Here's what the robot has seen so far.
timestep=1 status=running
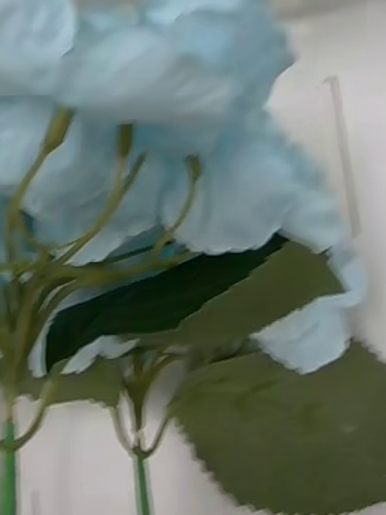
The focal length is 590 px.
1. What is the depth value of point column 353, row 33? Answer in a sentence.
Relative to the camera, point column 353, row 33 sits at a depth of 26.8 centimeters.
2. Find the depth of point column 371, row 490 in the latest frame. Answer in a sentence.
The z-distance from the camera to point column 371, row 490 in the latest frame is 25.7 centimeters.
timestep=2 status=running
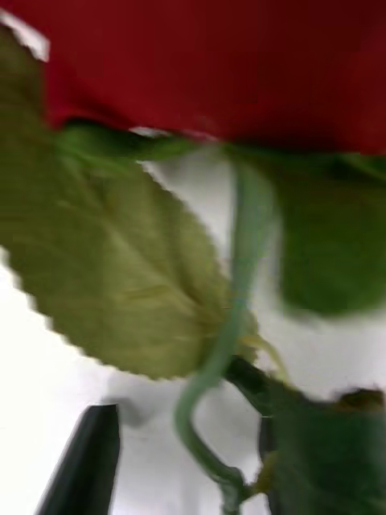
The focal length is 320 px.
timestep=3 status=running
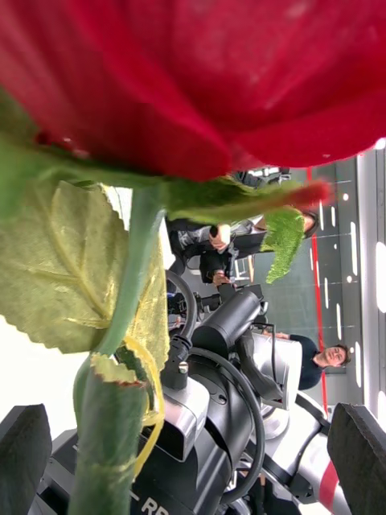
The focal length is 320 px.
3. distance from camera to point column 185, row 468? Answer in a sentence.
Along the camera's viewing axis, point column 185, row 468 is 19.2 centimeters out.
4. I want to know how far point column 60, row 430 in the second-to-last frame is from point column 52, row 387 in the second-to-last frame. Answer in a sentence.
The distance separating point column 60, row 430 in the second-to-last frame and point column 52, row 387 in the second-to-last frame is roughly 1.9 centimeters.
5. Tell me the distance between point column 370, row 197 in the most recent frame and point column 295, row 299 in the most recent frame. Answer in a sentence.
Going straight from point column 370, row 197 in the most recent frame to point column 295, row 299 in the most recent frame covers 168.7 centimeters.
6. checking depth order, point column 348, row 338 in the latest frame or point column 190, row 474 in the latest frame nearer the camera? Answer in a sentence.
Of point column 348, row 338 in the latest frame and point column 190, row 474 in the latest frame, the camera is closer to point column 190, row 474 in the latest frame.
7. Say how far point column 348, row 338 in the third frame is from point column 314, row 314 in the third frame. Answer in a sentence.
The 3D distance between point column 348, row 338 in the third frame and point column 314, row 314 in the third frame comes to 61.3 centimeters.
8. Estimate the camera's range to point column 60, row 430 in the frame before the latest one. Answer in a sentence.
Along the camera's viewing axis, point column 60, row 430 in the frame before the latest one is 11.1 centimeters out.
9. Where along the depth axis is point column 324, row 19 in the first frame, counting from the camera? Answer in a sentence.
The range from the camera to point column 324, row 19 in the first frame is 26.9 centimeters.
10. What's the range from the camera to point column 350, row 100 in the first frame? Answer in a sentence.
Point column 350, row 100 in the first frame is at a depth of 26.7 centimeters.
